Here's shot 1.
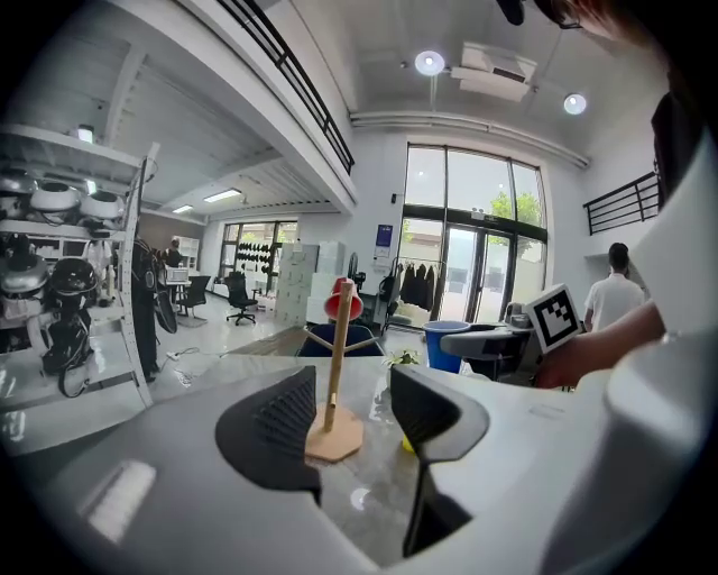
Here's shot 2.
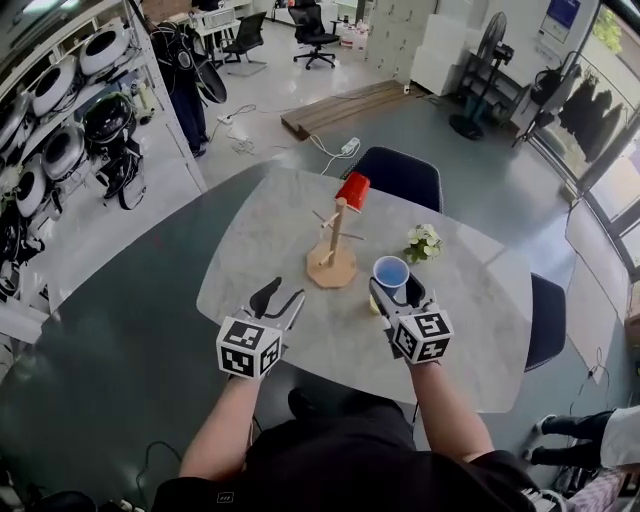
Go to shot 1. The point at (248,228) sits 4.66 m from the camera.
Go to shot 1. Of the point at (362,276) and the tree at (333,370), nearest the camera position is the tree at (333,370).
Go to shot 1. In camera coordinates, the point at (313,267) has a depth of 3.36 m.
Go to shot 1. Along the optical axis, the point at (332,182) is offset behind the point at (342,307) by 2.17 m.
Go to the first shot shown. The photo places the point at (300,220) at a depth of 3.93 m.
